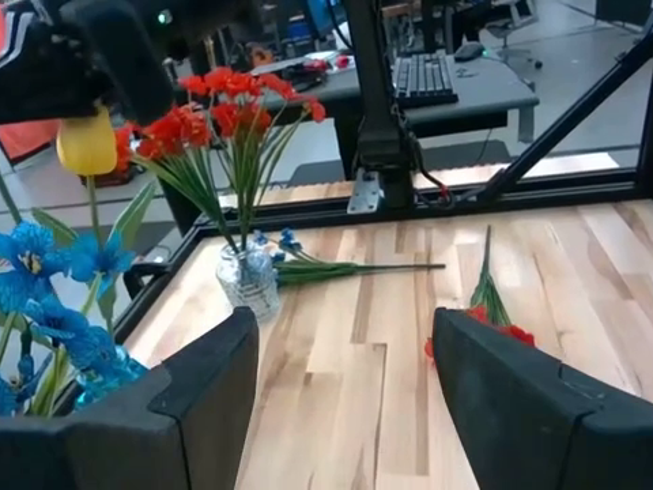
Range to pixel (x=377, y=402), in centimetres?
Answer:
The distance from the camera to pixel (x=377, y=402) is 43.8 cm.
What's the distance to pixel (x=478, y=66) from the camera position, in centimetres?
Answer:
The distance from the camera to pixel (x=478, y=66) is 129.2 cm.
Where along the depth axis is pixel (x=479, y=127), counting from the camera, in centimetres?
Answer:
Along the camera's viewing axis, pixel (x=479, y=127) is 103.4 cm out.
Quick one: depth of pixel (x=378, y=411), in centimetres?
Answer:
From the viewpoint of this photo, pixel (x=378, y=411) is 42.7 cm away.
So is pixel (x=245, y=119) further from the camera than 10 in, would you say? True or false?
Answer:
True.
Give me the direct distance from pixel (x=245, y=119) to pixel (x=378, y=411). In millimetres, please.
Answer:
Pixel (x=245, y=119) and pixel (x=378, y=411) sit about 343 mm from each other.
